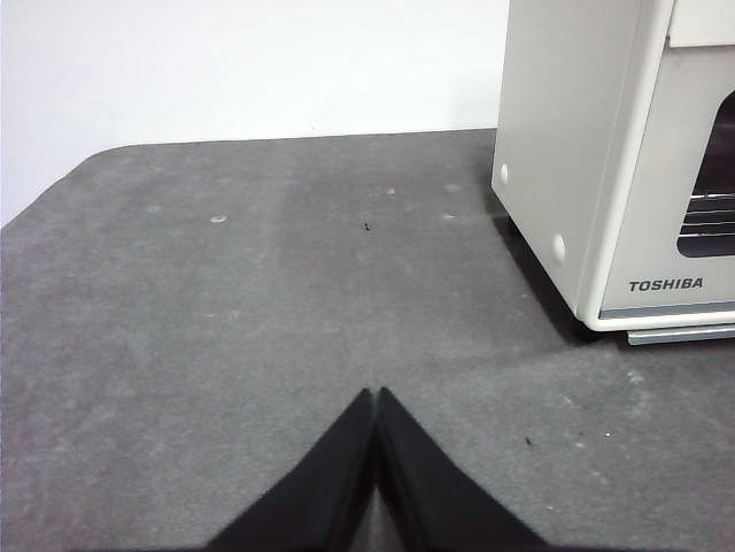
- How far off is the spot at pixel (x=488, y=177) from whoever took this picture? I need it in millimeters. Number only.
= 566
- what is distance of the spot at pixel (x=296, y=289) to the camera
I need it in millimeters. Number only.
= 391
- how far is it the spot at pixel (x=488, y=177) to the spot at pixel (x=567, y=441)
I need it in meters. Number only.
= 0.358
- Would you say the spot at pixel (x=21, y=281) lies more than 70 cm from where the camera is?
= Nope
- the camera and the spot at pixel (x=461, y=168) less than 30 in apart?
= Yep
